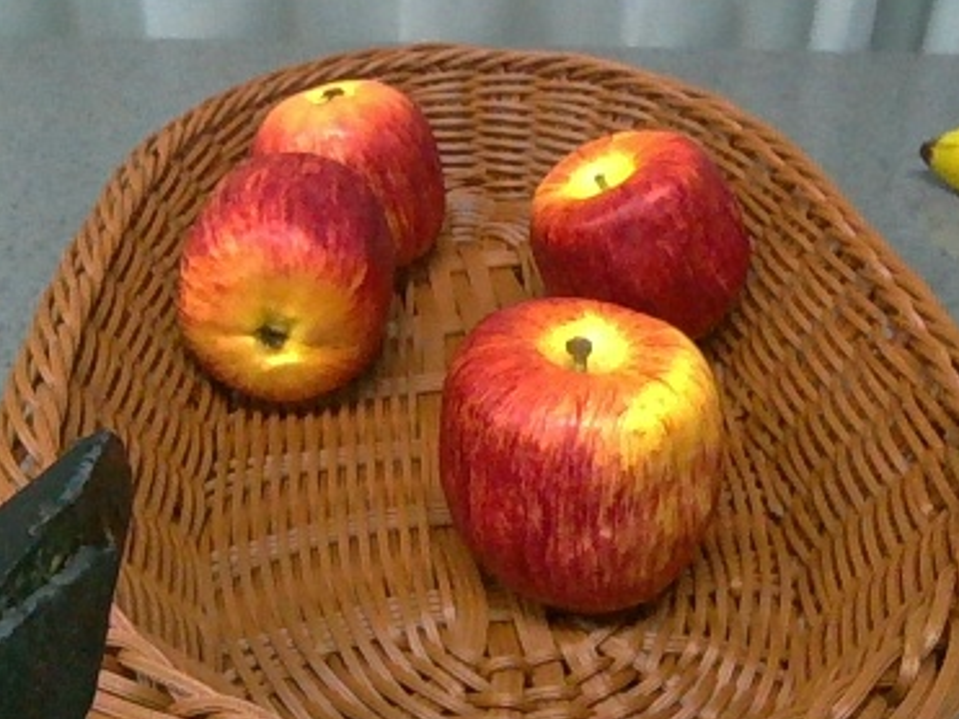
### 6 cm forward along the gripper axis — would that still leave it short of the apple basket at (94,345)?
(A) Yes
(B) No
A

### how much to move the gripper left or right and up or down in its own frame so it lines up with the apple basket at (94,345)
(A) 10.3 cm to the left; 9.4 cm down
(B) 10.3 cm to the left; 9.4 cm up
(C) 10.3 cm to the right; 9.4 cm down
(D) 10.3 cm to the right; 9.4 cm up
A

